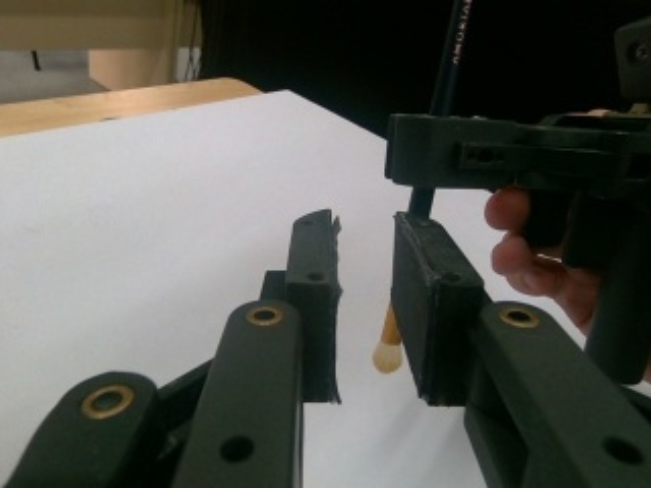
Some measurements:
**closer one? pixel <92, 108> / pixel <241, 175>**
pixel <241, 175>

**closer one? pixel <194, 236> / pixel <72, 367>**
pixel <72, 367>

**closer one? pixel <165, 358> / pixel <609, 271>**
pixel <609, 271>

**How far does pixel <64, 261> lie from the point of view of this shot?**
around 25.9 centimetres

**How far is pixel <241, 175> from pixel <609, 271>?**
around 29.8 centimetres

**Please estimate how far pixel <165, 358> lies from pixel <72, 367>.**
around 4.3 centimetres

**What's the 3D distance pixel <92, 108> to pixel <64, 261>?**
around 26.9 centimetres

